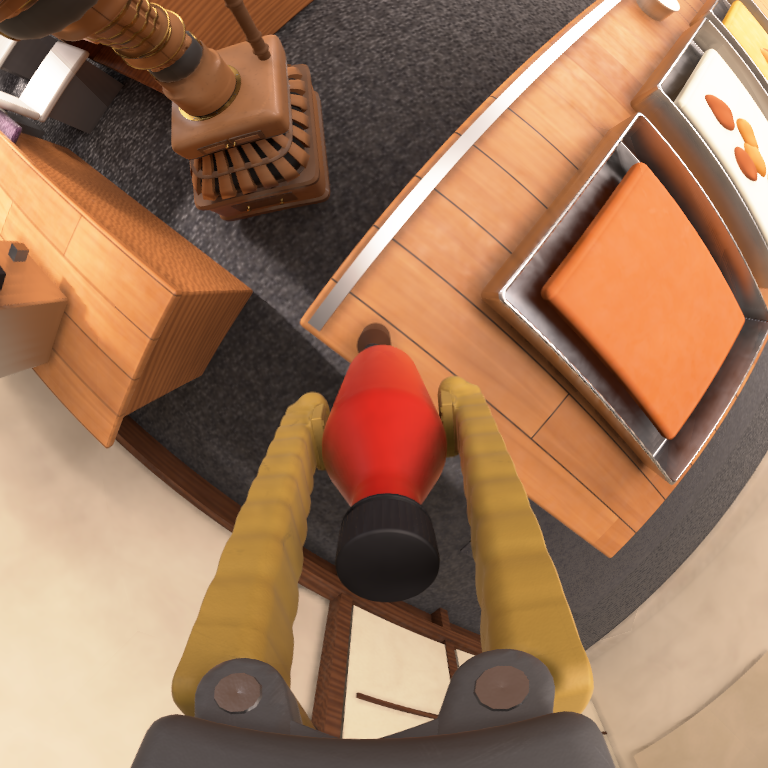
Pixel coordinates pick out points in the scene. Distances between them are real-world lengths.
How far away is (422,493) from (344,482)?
34 millimetres

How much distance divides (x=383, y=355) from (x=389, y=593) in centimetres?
20.1

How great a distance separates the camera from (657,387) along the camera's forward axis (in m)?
0.67

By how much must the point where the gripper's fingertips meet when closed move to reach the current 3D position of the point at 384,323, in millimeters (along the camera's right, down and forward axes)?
(0, -146, 511)

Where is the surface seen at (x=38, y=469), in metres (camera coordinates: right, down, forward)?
(-1.531, 0.379, 1.070)

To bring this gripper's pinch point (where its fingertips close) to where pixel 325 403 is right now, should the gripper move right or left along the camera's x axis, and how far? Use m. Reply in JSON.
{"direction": "left", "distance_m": 0.037}

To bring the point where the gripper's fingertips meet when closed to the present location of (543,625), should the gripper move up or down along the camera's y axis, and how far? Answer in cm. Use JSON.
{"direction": "down", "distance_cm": 2.7}

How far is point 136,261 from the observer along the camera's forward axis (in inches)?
30.54

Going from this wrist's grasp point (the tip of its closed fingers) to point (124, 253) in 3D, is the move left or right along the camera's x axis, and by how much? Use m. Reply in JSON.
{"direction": "left", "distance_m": 0.700}

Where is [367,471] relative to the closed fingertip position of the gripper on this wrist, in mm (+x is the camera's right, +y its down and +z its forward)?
(-7, 14, -86)

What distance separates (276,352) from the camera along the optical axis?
166.6cm

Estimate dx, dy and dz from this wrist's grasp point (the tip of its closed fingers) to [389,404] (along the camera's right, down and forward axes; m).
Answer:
(0.002, -0.011, -0.055)

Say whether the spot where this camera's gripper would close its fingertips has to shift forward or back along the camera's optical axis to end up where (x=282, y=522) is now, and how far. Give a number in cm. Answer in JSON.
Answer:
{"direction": "back", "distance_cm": 12.4}

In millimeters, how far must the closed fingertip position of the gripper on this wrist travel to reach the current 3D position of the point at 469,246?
587

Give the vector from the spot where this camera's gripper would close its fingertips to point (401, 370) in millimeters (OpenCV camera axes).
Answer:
(11, -30, 10)

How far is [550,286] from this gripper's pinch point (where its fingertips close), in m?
0.55

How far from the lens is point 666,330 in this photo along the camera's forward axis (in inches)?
25.25

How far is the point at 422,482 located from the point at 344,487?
0.113 ft

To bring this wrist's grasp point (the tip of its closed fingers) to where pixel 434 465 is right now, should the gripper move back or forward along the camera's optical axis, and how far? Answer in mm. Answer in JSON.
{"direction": "back", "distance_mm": 64}

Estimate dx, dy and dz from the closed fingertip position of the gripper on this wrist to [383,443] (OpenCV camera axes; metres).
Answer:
(-0.001, 0.004, -0.076)
